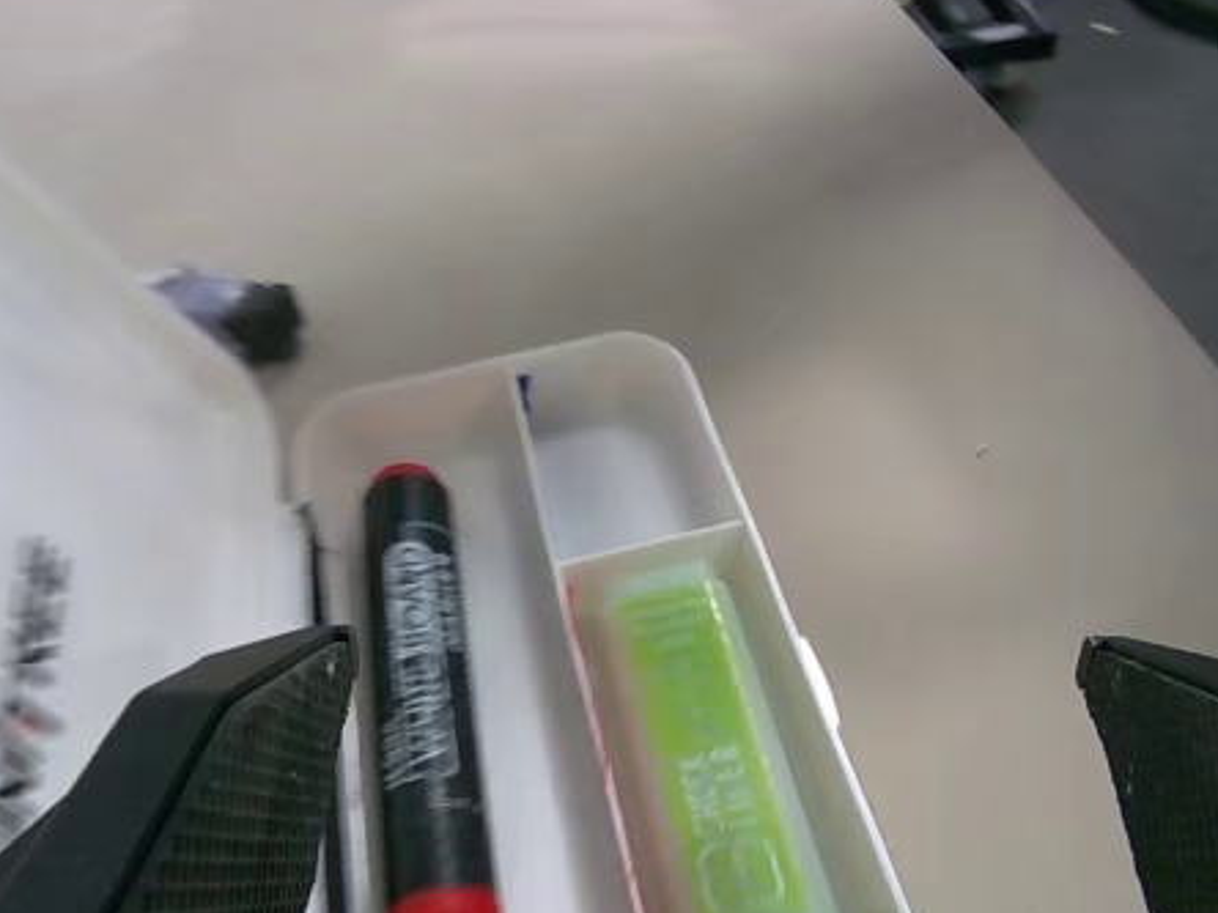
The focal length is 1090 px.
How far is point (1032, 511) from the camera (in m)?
0.220
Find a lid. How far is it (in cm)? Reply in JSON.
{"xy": [28, 514], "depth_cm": 14.7}
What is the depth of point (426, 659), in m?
0.181
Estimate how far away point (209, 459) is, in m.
0.192
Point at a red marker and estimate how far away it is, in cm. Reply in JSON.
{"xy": [443, 911], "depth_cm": 15.6}
